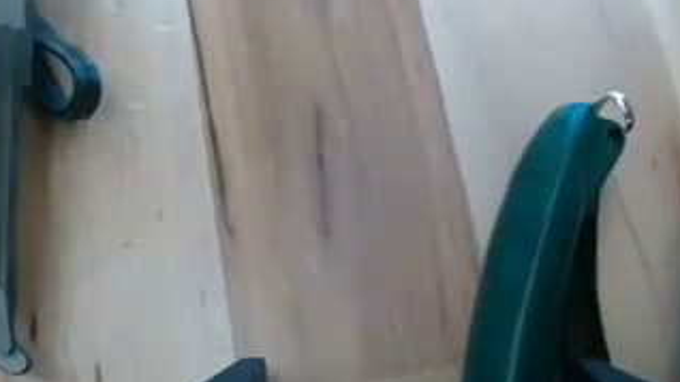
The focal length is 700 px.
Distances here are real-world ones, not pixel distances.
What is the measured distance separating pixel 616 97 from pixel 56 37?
10.1cm

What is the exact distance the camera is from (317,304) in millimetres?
113

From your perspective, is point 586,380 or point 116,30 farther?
point 116,30

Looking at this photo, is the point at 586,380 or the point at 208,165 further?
the point at 208,165

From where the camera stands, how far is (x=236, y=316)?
4.40 inches

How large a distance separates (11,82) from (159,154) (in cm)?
2.6

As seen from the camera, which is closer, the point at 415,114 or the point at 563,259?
the point at 563,259

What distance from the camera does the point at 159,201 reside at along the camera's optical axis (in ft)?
0.39

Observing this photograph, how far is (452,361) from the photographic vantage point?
0.11m

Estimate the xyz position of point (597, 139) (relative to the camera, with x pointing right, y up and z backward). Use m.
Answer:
(0.041, 0.008, -0.109)

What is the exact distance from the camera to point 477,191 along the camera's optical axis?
121mm

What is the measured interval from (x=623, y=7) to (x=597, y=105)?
0.03 m

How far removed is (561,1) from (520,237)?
5.7cm

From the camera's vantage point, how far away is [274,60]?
0.13 metres

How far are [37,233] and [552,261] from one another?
83 mm

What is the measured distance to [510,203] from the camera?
0.355 ft

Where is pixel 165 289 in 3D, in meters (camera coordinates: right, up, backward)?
(-0.028, -0.016, -0.113)

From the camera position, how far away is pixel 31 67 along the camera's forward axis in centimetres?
12.2

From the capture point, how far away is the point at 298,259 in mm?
116

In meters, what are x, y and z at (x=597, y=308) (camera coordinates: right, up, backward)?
(0.043, -0.019, -0.112)

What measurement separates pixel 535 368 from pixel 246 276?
1.90 inches
